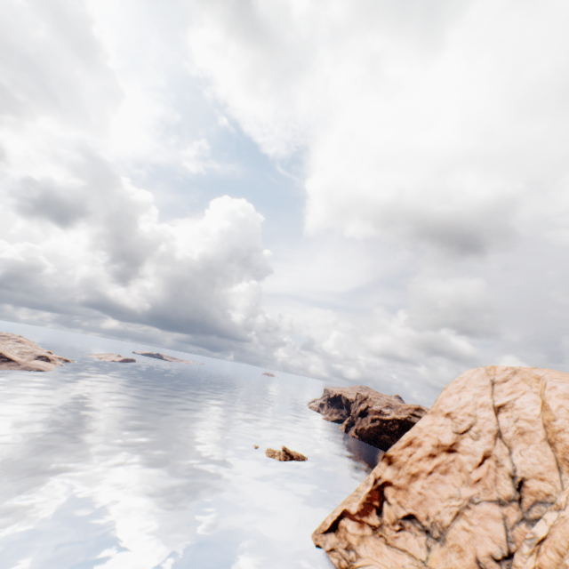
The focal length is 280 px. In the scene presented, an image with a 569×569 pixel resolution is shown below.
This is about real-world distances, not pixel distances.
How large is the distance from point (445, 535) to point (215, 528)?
2791 cm

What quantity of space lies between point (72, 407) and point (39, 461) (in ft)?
113

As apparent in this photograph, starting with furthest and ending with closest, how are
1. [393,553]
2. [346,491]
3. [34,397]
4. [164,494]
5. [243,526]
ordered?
1. [34,397]
2. [346,491]
3. [164,494]
4. [243,526]
5. [393,553]

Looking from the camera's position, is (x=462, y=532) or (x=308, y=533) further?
(x=308, y=533)

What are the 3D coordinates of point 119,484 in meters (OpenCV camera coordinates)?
(-24.69, 30.02, 42.59)

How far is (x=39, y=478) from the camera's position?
132ft

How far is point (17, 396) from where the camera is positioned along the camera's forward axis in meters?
75.0

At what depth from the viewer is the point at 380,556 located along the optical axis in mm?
34656

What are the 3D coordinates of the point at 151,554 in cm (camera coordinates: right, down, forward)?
(-1427, 2897, 3055)

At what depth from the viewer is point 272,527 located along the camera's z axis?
39.4 meters

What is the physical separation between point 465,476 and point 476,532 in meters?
6.30

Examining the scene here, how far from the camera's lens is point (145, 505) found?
127 ft

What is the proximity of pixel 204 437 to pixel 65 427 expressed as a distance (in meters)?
29.6

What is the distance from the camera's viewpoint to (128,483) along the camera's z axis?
43.6 m

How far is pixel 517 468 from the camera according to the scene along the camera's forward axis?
31141mm

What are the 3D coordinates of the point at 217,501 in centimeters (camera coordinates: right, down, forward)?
(-1020, 3302, 4322)

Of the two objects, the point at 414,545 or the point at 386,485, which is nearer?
the point at 414,545

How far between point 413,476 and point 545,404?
20066 mm

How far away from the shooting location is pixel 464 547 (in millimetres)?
30156

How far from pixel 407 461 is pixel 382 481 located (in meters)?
4.93

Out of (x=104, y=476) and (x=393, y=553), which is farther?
(x=104, y=476)

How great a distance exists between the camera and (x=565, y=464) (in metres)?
26.7

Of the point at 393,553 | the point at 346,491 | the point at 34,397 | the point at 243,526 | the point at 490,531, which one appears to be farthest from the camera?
the point at 34,397
